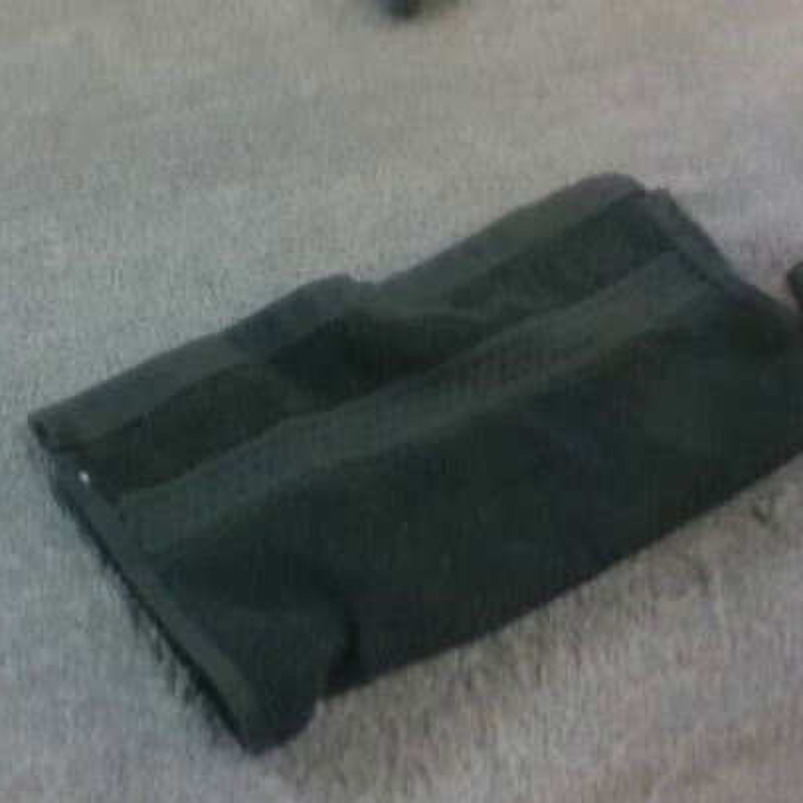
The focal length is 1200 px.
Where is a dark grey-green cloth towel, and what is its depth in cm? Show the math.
Position in the image: (360, 475)
Edges: (380, 283), (547, 600)
Span in the image = √((547 - 380)² + (600 - 283)²) = 358 px
True span ≈ 13.3 cm
Depth = focal length × true span / span in the image = 1200 × 13.3 / 358 = 44.6 cm
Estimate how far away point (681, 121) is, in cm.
51.8
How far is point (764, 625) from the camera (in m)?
0.426
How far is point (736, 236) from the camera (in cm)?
49.8
